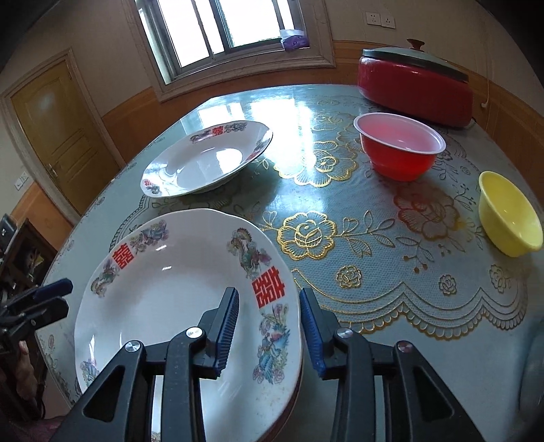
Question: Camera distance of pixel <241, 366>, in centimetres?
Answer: 11.2 centimetres

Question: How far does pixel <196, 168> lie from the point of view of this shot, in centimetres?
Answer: 29.8 centimetres

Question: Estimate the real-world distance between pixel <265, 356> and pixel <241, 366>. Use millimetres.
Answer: 22 millimetres

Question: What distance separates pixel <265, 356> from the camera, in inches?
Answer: 4.1 inches

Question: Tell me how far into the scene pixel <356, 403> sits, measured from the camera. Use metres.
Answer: 0.042 metres

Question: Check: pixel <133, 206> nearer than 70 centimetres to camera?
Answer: Yes

